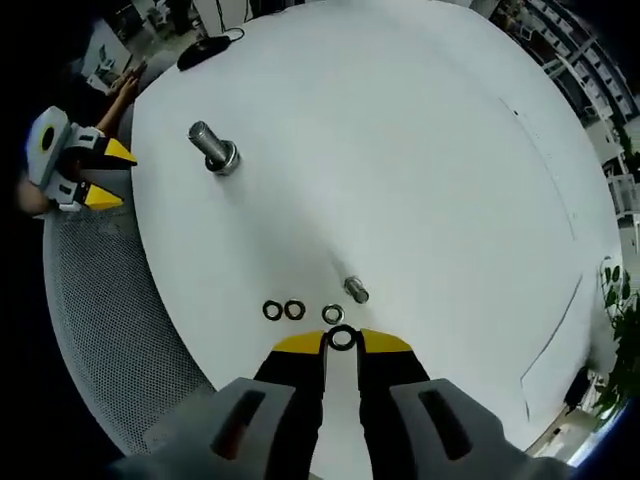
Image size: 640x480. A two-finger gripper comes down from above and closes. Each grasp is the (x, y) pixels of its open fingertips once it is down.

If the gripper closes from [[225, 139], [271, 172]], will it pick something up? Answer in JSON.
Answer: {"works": false, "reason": "finger_hits_object"}

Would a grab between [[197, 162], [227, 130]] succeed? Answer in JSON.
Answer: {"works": true}

